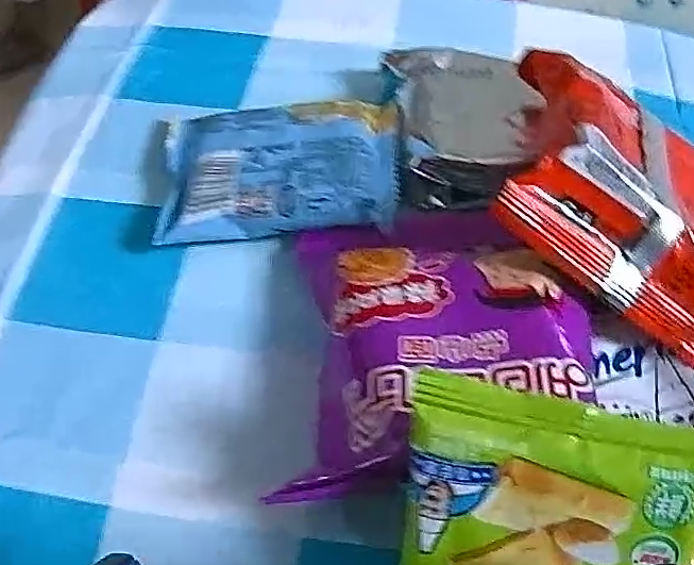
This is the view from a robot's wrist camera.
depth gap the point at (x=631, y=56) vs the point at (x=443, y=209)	91 mm.
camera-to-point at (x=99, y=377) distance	233 mm.
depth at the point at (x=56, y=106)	310 mm.
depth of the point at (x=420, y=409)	165 mm.
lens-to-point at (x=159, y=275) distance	258 mm.
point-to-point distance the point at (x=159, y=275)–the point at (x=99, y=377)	42 mm.
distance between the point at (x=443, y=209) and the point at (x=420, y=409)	109 mm.
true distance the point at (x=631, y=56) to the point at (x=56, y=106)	260 mm.
